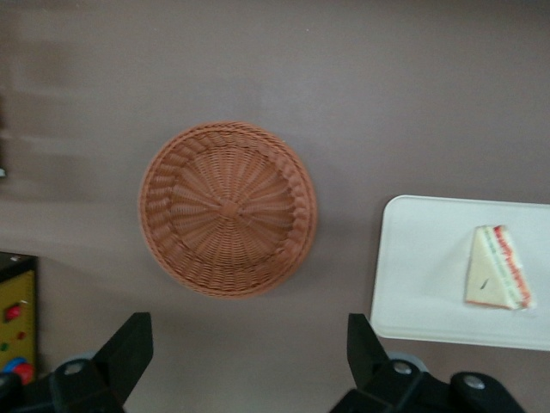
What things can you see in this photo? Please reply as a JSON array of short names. ["wicker basket", "white tray", "sandwich wedge", "yellow box with buttons", "black gripper fingers", "grey table surface"]
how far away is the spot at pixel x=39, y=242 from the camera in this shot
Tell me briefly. Somewhere near 24.5in.
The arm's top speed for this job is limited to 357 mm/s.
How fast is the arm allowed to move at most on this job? The arm may move at up to 357 mm/s.
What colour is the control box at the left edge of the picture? The control box is yellow and black.
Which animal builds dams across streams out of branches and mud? Beavers build dams out of branches and mud.
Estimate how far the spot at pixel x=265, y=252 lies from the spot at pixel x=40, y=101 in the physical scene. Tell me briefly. Just about 18.8in.
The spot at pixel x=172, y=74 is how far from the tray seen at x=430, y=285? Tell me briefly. About 23.1in.
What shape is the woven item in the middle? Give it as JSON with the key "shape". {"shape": "round"}
